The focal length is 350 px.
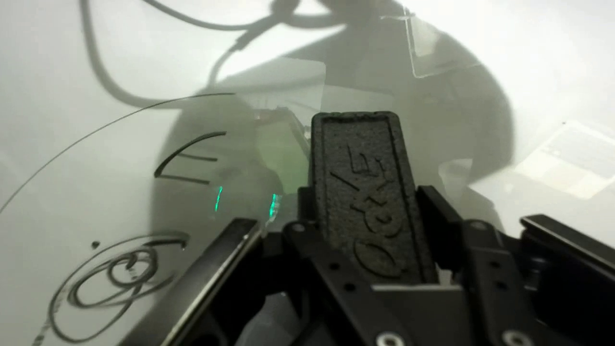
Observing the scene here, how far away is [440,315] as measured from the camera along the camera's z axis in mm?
88

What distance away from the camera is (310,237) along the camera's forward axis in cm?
11.3
